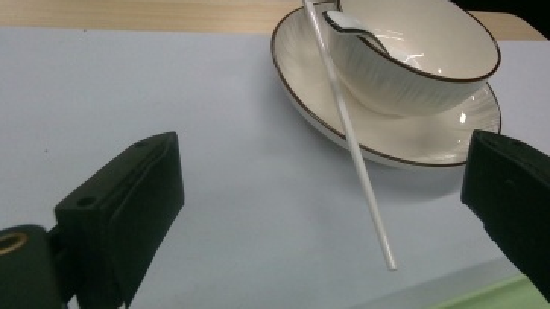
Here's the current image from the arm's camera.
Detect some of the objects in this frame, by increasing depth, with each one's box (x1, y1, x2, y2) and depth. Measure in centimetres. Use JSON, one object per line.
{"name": "white ceramic spoon", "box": [322, 11, 390, 55], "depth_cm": 16.9}
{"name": "white plate", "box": [272, 8, 501, 169], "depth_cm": 24.1}

